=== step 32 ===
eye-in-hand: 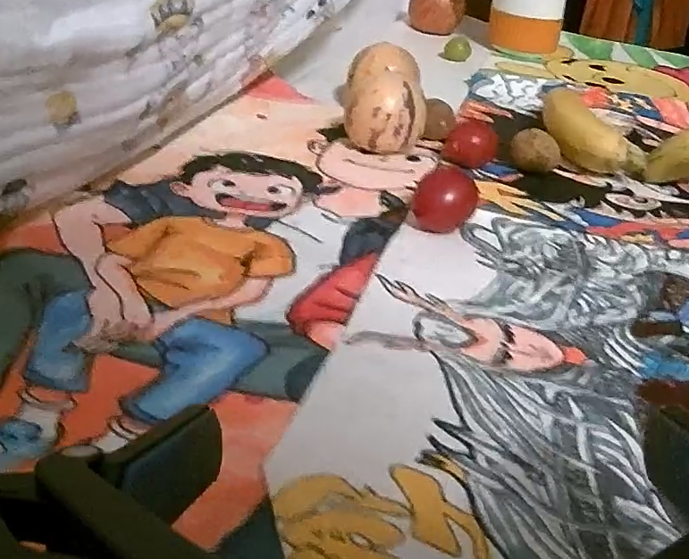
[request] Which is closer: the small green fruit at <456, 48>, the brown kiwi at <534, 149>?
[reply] The brown kiwi is nearer.
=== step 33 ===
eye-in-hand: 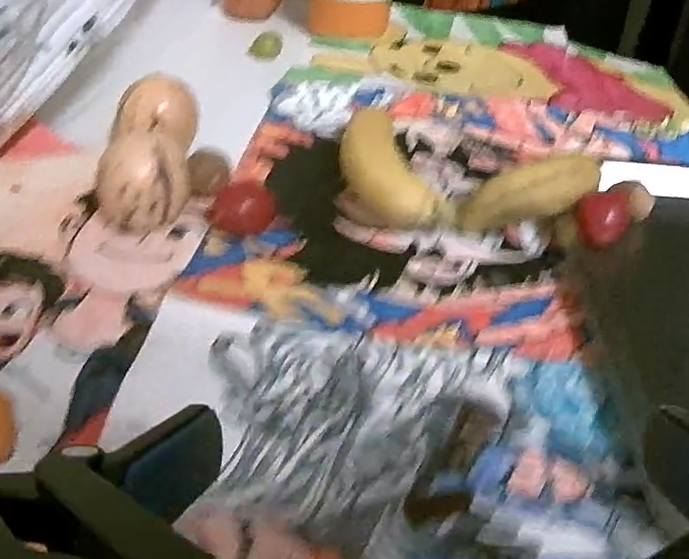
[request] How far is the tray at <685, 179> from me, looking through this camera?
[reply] 414 mm, roughly.
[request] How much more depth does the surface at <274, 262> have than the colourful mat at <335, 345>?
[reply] Depth difference is 46 mm.
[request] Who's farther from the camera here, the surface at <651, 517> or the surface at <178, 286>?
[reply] The surface at <178, 286> is farther.
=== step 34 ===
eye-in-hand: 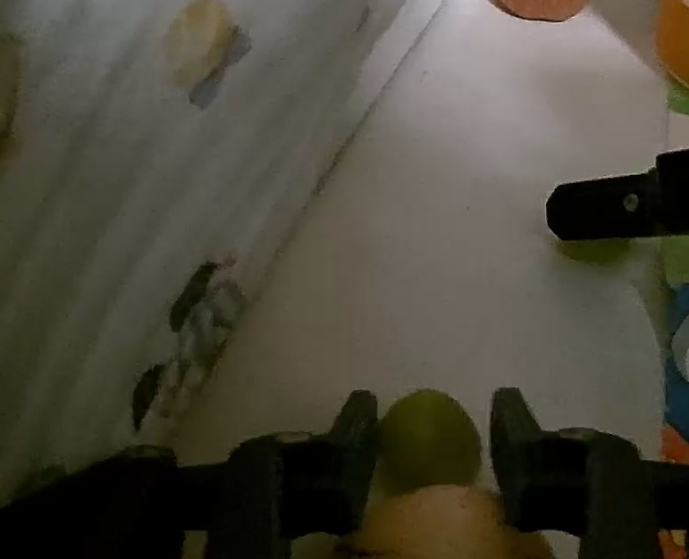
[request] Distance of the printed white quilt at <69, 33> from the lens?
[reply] Roughly 84 mm from the viewpoint.
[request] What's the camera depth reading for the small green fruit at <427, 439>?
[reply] That's 151 mm.
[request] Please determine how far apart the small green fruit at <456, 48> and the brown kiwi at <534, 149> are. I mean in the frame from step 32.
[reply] 286 mm
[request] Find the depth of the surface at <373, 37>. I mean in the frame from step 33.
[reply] Somewhere near 616 mm.
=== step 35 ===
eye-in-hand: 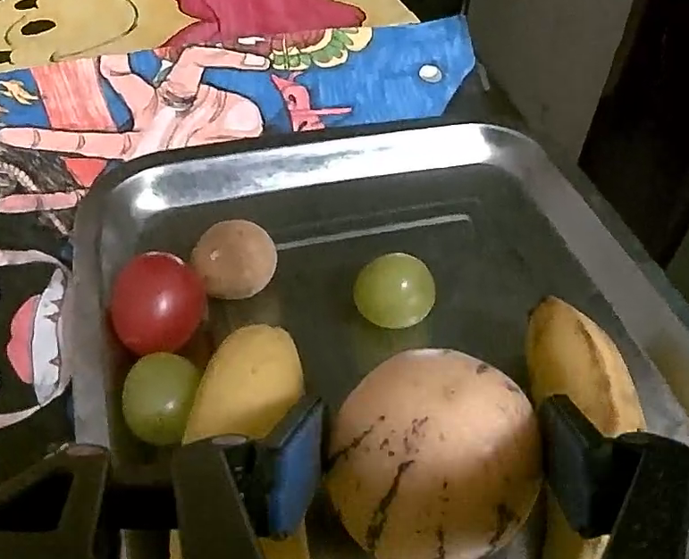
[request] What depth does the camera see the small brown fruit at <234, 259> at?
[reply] I'd estimate 217 mm.
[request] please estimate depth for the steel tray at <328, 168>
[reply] It's roughly 278 mm from the lens.
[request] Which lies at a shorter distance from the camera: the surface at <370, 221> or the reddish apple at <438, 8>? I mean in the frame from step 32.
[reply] I'd say the surface at <370, 221>.
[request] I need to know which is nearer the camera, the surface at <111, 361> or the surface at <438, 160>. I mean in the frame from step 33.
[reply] The closer one is the surface at <111, 361>.
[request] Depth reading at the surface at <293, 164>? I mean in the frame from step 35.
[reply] Roughly 274 mm from the viewpoint.
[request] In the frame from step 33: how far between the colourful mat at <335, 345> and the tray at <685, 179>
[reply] Just about 293 mm.
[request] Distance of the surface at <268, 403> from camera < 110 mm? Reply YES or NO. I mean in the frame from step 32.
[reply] NO
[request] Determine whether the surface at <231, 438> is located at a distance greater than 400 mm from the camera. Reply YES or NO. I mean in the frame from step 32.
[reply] NO
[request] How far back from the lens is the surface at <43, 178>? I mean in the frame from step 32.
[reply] Roughly 254 mm from the viewpoint.
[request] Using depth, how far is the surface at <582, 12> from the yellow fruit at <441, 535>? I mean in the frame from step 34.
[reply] About 322 mm apart.
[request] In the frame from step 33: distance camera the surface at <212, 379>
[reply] The depth is 252 mm.
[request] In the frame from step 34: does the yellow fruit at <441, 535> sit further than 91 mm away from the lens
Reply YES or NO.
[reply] YES
